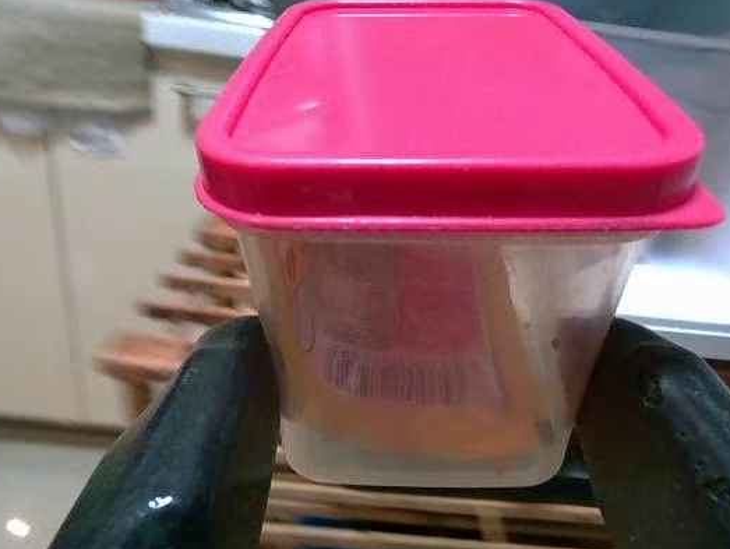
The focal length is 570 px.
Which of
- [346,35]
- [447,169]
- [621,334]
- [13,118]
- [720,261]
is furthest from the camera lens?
[13,118]

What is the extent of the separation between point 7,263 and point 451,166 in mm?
981

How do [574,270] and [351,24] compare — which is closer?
[574,270]

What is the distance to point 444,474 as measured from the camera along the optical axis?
0.103 metres

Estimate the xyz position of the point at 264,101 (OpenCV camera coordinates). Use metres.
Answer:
(-0.014, -0.025, 0.082)

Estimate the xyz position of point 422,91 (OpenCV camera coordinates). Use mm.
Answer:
(9, -27, 85)

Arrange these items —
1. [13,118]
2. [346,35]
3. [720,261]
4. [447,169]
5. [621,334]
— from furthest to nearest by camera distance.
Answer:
1. [13,118]
2. [720,261]
3. [346,35]
4. [621,334]
5. [447,169]

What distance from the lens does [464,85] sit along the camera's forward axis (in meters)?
0.086

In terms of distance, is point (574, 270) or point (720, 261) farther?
point (720, 261)

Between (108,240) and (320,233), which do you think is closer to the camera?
(320,233)

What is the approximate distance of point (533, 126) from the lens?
2.79 inches

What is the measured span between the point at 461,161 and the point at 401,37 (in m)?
0.055

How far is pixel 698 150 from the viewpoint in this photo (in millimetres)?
65

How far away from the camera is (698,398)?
2.59 inches

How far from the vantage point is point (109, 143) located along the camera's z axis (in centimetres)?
80.1

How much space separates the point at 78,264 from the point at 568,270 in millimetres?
925

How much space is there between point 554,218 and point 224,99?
0.048m

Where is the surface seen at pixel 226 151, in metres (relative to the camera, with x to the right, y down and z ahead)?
(-0.016, -0.014, 0.066)

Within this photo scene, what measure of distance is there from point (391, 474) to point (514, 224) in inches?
2.39

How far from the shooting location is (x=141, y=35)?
72.1 cm

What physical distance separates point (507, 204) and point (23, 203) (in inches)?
36.79

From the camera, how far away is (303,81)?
0.089 m

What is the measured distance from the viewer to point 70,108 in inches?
30.08
